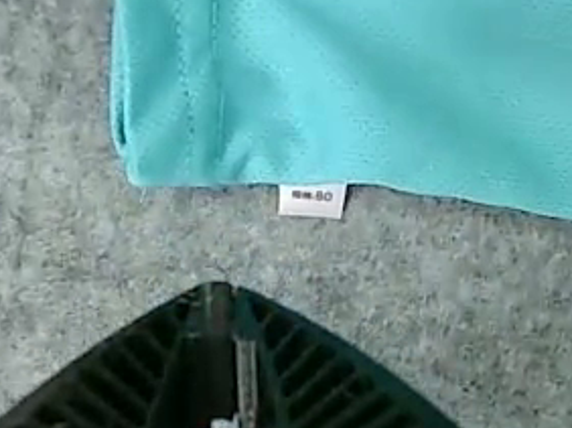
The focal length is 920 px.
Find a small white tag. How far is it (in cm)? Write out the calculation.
Position in the image: (315, 201)
Edge pixels: (278, 200), (345, 200)
Apparent size = 345 − 278 = 67 px
Actual size ≈ 1.5 cm
Depth = focal length × actual size ÷ apparent size = 920 × 1.5 ÷ 67 = 20.6 cm
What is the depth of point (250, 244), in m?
0.204
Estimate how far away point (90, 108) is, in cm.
19.4
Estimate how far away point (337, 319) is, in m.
0.211
